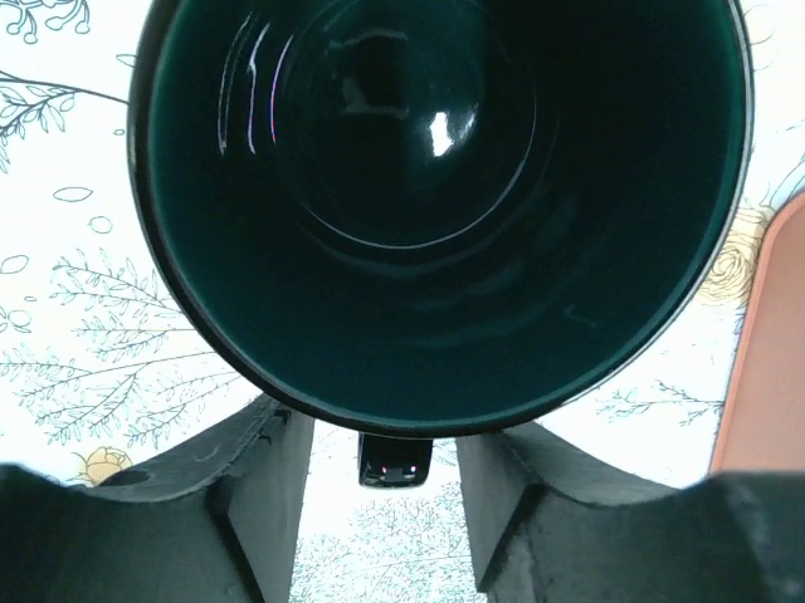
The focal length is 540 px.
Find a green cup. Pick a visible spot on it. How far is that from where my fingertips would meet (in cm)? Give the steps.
Where the fingertips would meet: pixel (382, 375), depth ≈ 14.9 cm
Green cup: pixel (437, 172), depth ≈ 14.6 cm
Ahead = object depth - fingertip depth = 14.6 - 14.9 = -0.3 cm
Right of the fingertips ≈ 1.5 cm
Down from the fingertips ≈ -5.5 cm
Straight-line distance = √(ahead² + right² + down²) = √((-0.3)² + 1.5² + (-5.5)²) = 5.7 cm
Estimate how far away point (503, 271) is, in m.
0.127
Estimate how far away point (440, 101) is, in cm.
13.9
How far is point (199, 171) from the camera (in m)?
0.094
